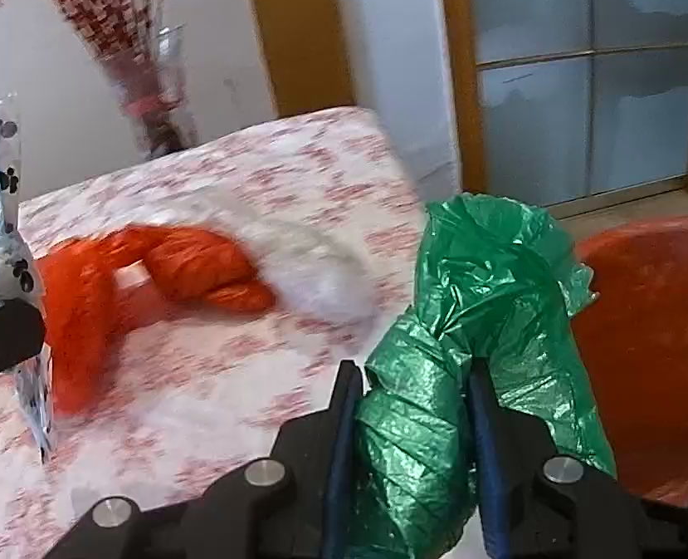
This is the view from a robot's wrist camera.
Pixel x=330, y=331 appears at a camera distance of 30 cm.
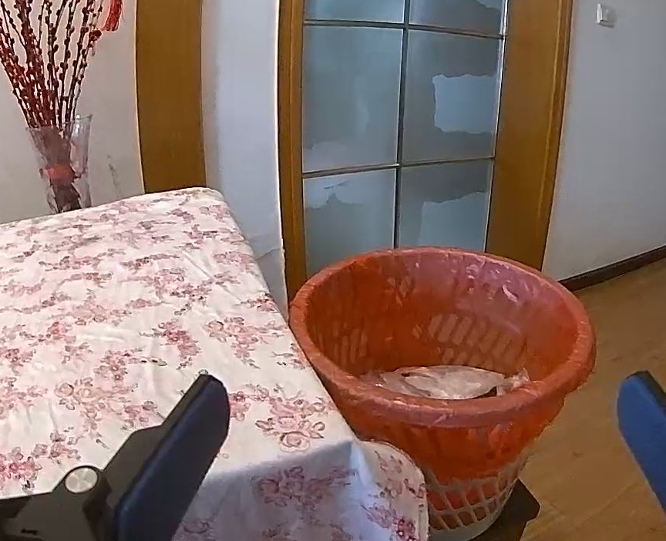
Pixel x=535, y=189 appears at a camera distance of 166 cm.
